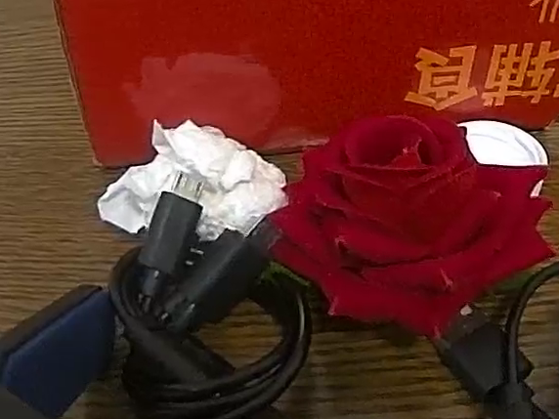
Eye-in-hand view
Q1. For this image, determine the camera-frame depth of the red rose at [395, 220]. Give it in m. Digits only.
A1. 0.147

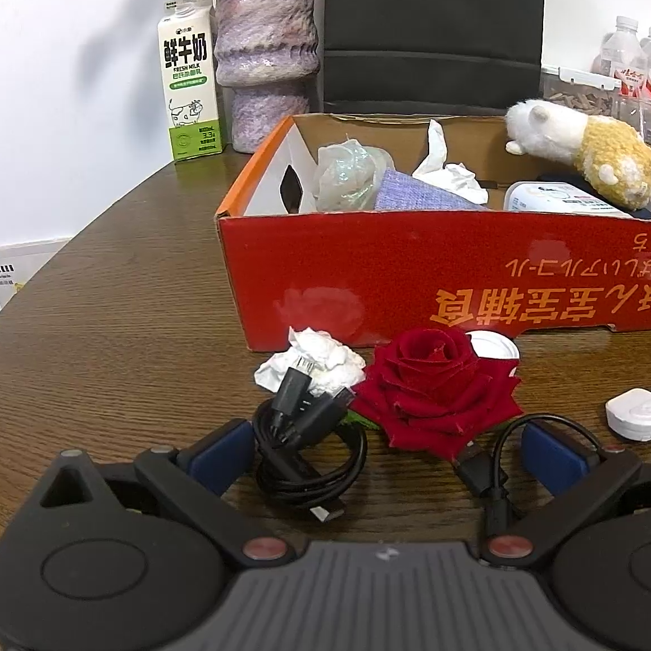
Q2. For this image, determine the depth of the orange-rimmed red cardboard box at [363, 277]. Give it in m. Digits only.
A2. 0.172

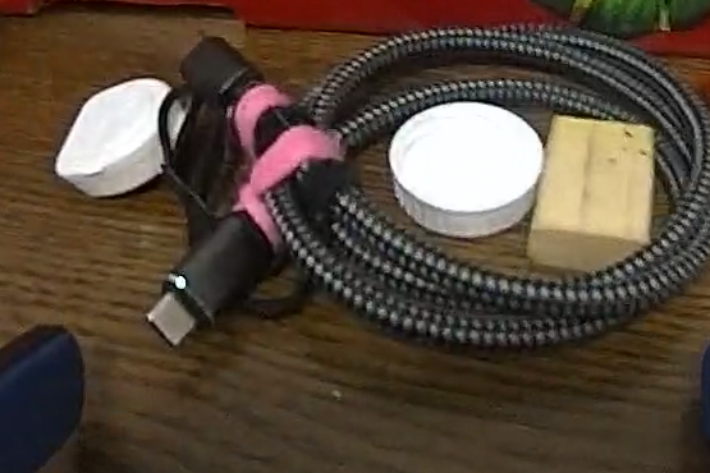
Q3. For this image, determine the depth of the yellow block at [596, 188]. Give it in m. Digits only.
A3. 0.178

